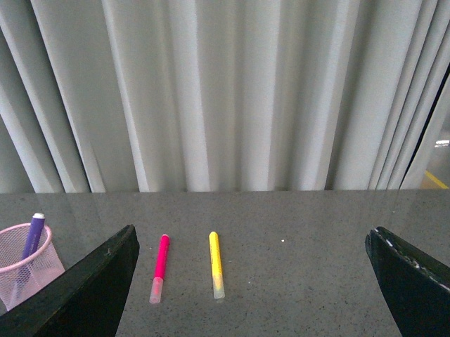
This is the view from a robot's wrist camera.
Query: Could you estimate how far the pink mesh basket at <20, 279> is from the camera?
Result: 35.1 cm
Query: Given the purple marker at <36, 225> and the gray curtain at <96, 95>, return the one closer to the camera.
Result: The purple marker
